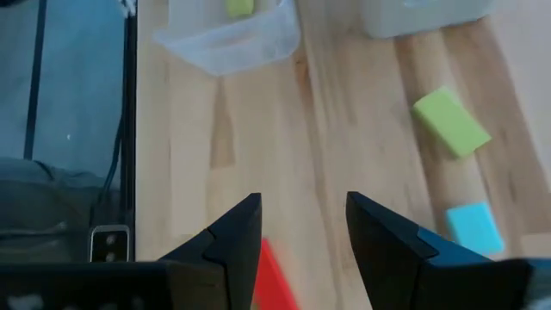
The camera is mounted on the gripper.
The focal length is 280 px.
A horizontal scan of the image sees the yellow-green block @ [441, 111] before the long red block @ [274, 298]. At which edge, left or right, does the scan finish?
Answer: left
Suppose the image is a map with north at the top. Is the long red block @ [274, 298] north of the yellow-green block @ [441, 111]?
Answer: no
If a strip of tape covers one side edge of the picture far enough to hide the yellow-green block @ [441, 111] but not the long red block @ [274, 298], which edge is it on: right or left?
Answer: right
